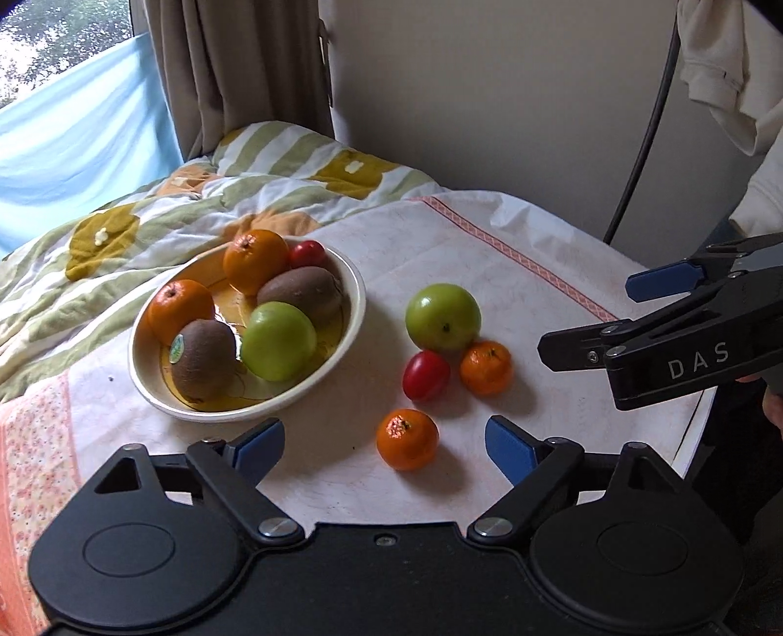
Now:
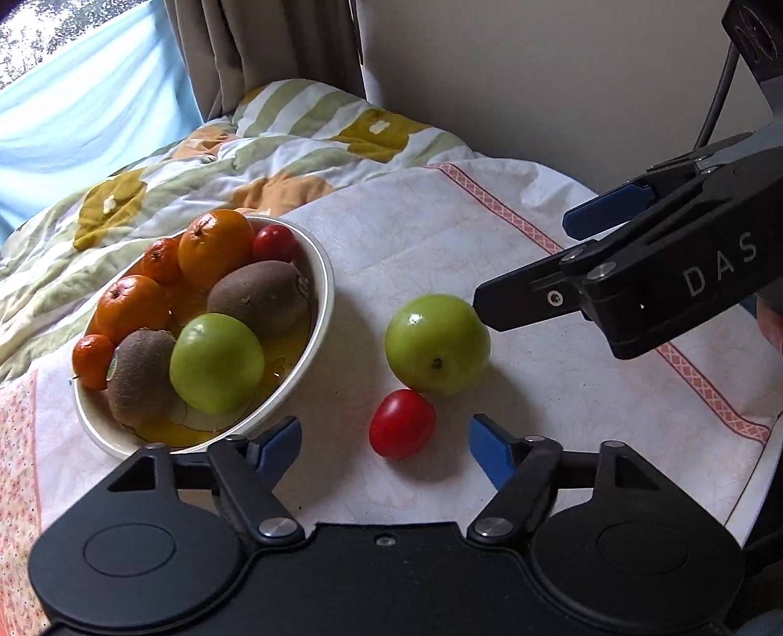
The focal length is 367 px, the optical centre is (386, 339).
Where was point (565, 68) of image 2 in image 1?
[520, 106]
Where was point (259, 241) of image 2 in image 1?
[296, 253]
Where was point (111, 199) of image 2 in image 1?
[103, 231]
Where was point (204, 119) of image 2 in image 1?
[184, 158]
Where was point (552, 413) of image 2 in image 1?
[531, 367]
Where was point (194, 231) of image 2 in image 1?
[240, 244]
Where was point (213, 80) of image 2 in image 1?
[195, 121]
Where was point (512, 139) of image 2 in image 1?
[473, 174]
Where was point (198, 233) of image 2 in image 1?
[246, 246]
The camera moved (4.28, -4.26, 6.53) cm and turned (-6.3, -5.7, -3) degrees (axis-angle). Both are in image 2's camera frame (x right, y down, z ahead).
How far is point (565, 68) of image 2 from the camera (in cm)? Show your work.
Match in image 1: (520, 106)
Lens distortion: too large to triangulate
Estimated depth ≈ 54.0 cm
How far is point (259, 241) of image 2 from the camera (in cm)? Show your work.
Match in image 1: (296, 253)
Lens distortion: too large to triangulate
Estimated depth ≈ 22.5 cm
